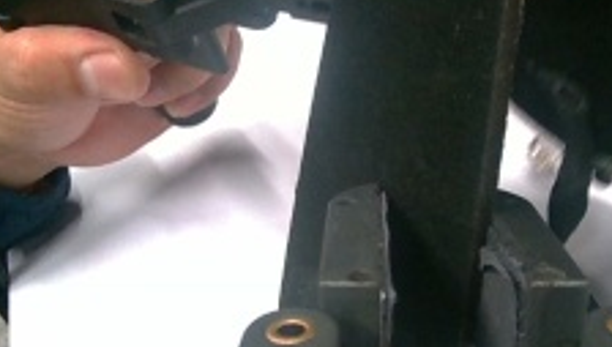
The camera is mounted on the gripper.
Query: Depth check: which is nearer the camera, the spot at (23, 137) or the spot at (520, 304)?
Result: Comparing the spot at (23, 137) with the spot at (520, 304), the nearer to the camera is the spot at (520, 304).
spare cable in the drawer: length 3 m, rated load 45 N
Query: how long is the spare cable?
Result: 3 m
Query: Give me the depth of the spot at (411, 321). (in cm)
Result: The spot at (411, 321) is at a depth of 8.8 cm.
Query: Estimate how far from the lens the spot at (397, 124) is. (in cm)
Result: The depth of the spot at (397, 124) is 9.2 cm.
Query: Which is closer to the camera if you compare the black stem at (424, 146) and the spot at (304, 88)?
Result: Of the two, the black stem at (424, 146) and the spot at (304, 88), the one nearest the camera is the black stem at (424, 146).
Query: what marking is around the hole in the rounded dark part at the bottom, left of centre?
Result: It has a shiny copper-coloured ring around the hole.
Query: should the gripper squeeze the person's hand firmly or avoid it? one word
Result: Avoid
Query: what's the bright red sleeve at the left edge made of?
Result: The sleeve at the left edge is dark blue, not red, and I can't tell what it's made of.
